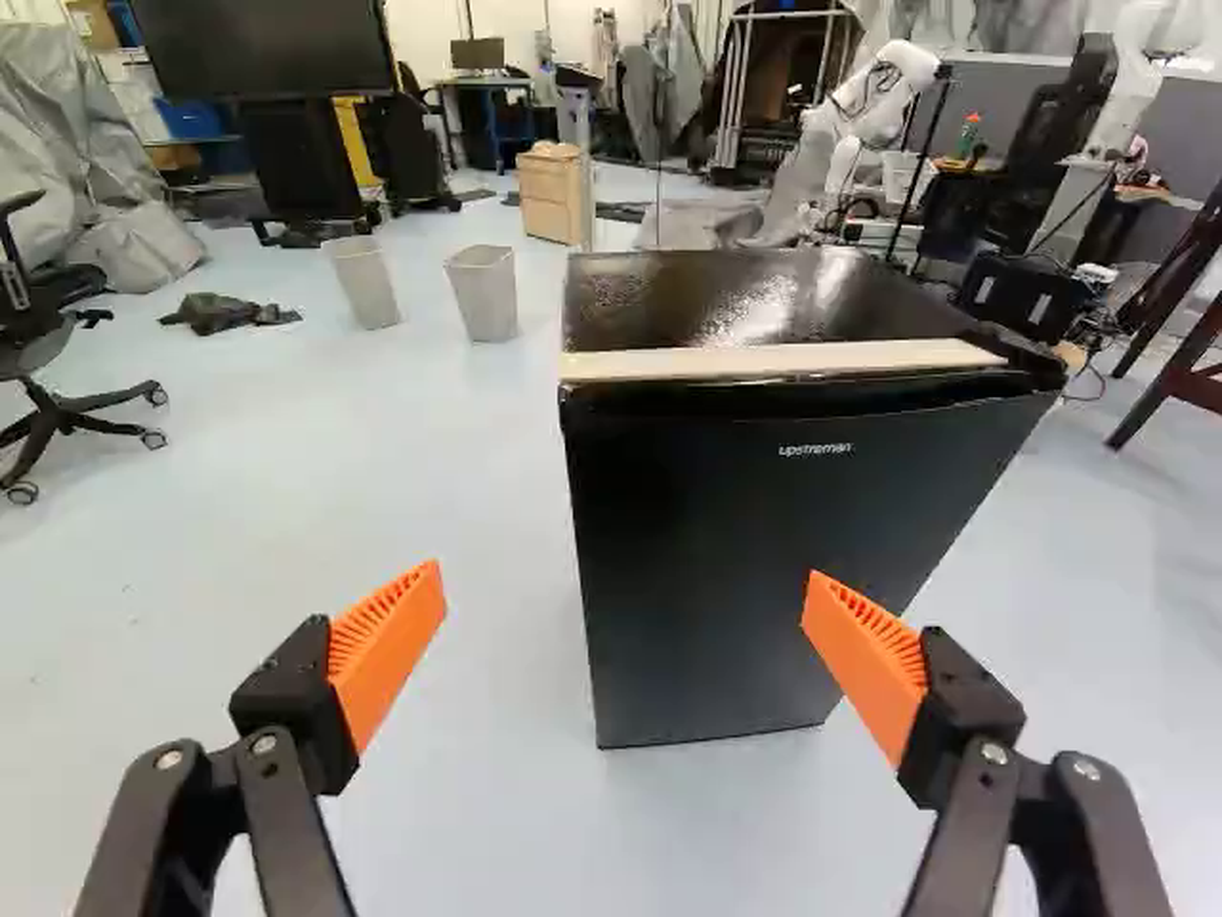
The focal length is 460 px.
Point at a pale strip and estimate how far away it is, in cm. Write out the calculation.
Location: (783, 362)
Endpoints: (560, 369), (993, 353)
Size in the image = sqrt((993 - 560)**2 + (369 - 353)**2) = 433 px
True size ~ 42.2 cm
Depth = focal length * true size / size in the image = 460 * 42.2 / 433 = 44.8 cm
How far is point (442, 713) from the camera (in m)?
0.913
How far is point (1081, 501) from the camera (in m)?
1.432
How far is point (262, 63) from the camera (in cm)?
261.3
